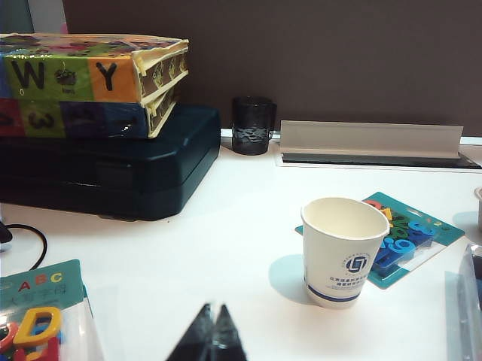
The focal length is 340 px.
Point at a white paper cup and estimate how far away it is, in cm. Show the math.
Pixel: (345, 229)
Edge pixels: (345, 198), (345, 307)
Span in pixels = 307 - 198 = 109 px
Real span ~ 10.2 cm
Depth = focal length * real span / span in pixels = 340 * 10.2 / 109 = 31.8 cm
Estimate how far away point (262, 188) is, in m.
0.537
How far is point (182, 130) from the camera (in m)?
0.497
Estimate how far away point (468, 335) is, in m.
0.267
